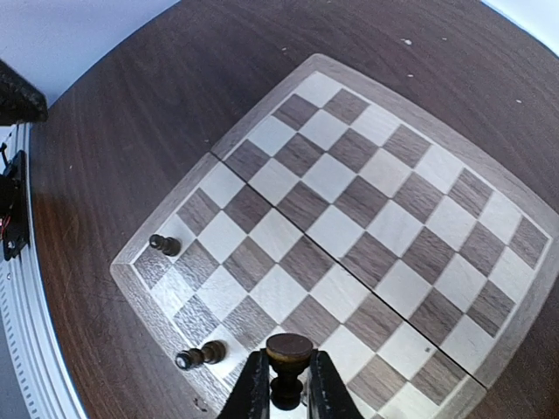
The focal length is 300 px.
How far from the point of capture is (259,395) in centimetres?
6.9

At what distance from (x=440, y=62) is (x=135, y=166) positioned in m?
0.351

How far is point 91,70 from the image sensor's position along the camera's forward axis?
1.343 feet

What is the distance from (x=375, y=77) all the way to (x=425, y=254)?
0.184 meters

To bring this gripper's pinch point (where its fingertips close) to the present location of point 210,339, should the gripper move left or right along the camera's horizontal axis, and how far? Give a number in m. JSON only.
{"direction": "left", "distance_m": 0.055}

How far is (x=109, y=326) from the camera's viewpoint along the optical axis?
24.2 centimetres

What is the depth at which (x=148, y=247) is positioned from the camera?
0.761 ft

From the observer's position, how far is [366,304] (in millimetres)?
182

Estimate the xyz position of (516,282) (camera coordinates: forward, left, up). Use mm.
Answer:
(161, -166, -54)

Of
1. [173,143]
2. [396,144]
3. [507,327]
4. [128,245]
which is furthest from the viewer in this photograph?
[173,143]

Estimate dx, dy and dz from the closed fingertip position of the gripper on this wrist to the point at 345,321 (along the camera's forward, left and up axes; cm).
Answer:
(8.9, -3.9, -2.0)

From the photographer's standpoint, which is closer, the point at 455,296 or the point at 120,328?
the point at 455,296

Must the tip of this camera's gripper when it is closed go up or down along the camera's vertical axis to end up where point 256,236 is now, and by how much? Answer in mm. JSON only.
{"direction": "up", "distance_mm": 33}

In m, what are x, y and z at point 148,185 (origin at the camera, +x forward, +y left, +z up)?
(0.285, 0.139, 0.022)

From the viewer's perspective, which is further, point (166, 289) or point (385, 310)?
point (166, 289)

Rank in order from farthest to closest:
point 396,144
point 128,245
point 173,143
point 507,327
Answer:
1. point 173,143
2. point 128,245
3. point 396,144
4. point 507,327

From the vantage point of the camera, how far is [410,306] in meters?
0.175

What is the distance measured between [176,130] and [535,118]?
0.384 meters

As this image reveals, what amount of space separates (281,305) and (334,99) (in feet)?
0.566

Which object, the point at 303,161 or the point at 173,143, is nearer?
the point at 303,161

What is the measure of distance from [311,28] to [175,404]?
1.388 feet

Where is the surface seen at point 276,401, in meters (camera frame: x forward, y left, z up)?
(0.087, 0.003, -0.067)

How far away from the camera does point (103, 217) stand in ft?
0.938

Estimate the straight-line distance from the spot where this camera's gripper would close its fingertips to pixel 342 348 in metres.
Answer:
0.099

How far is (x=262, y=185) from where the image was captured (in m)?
0.227

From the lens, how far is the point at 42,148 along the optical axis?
1.215 ft

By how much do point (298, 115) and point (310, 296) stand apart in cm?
14.6
